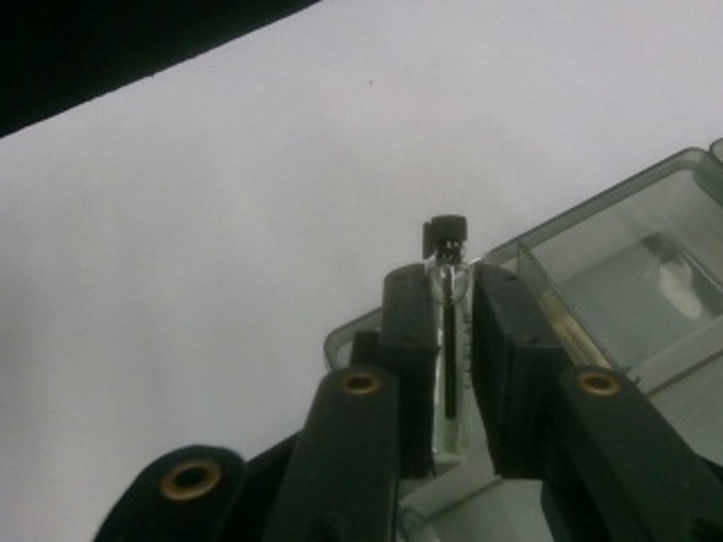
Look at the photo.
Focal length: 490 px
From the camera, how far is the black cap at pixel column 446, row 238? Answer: Along the camera's viewing axis, the black cap at pixel column 446, row 238 is 8.9 centimeters out.
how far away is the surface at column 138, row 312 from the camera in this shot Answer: From where the picture was taken, the surface at column 138, row 312 is about 21.4 centimeters away.
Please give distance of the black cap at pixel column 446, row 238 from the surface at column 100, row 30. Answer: The real-world distance between the black cap at pixel column 446, row 238 and the surface at column 100, row 30 is approximately 40.7 centimeters.
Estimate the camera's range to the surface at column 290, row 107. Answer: The surface at column 290, row 107 is at a depth of 25.7 centimeters.
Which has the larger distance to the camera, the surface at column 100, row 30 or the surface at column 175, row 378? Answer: In this photo, of the surface at column 100, row 30 and the surface at column 175, row 378, the more distant one is the surface at column 100, row 30.
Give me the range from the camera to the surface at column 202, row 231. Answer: The distance between the lens and the surface at column 202, row 231 is 22.8 centimeters.
